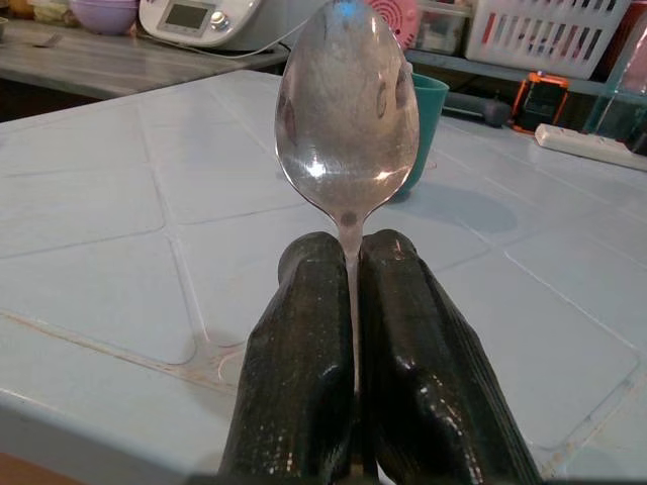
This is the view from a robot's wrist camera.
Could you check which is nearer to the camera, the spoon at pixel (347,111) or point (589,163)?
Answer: the spoon at pixel (347,111)
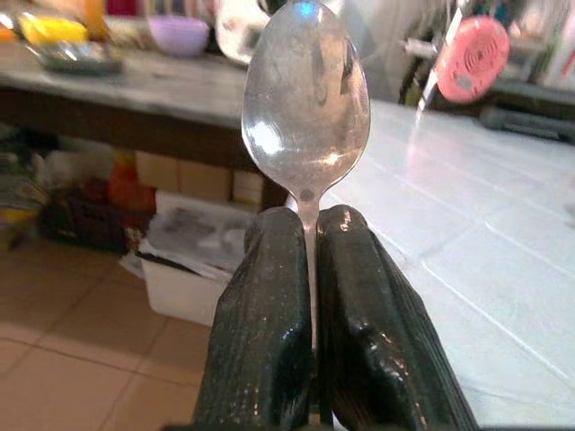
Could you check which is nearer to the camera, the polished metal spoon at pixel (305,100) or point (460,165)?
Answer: the polished metal spoon at pixel (305,100)
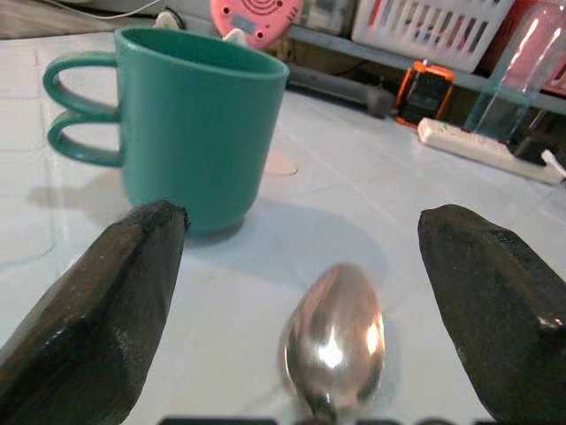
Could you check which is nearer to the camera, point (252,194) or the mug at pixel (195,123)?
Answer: the mug at pixel (195,123)
